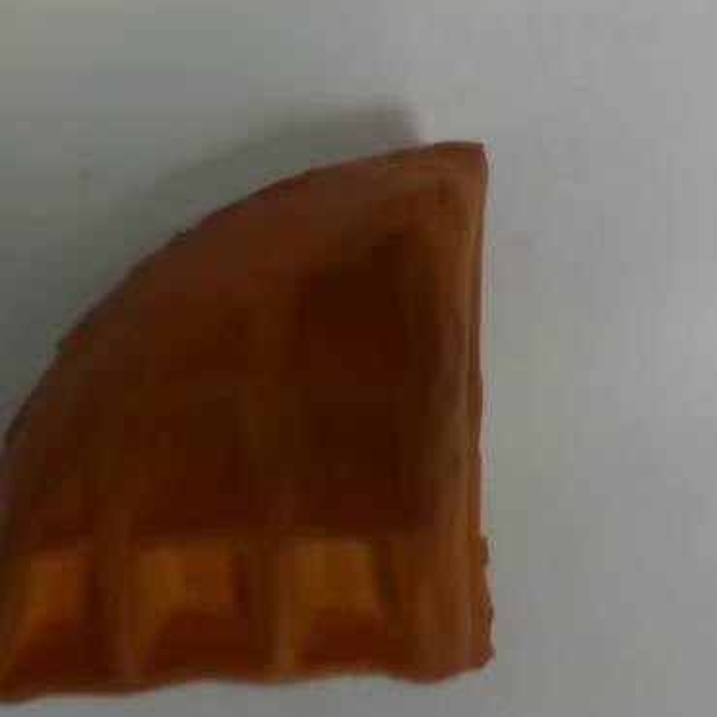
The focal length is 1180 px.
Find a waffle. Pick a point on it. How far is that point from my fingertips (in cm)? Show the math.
Where the fingertips would meet: at (276, 649), depth ≈ 12.0 cm
Waffle: at (249, 452), depth ≈ 16.4 cm
Ahead = object depth - fingertip depth = 16.4 - 12.0 = 4.4 cm
Right of the fingertips ≈ -0.3 cm
Down from the fingertips ≈ -1.6 cm
Total distance = √(ahead² + right² + down²) = √(4.4² + (-0.3)² + (-1.6)²) = 4.7 cm
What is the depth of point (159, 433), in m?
0.164
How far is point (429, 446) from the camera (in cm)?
16.2
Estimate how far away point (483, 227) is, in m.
0.184
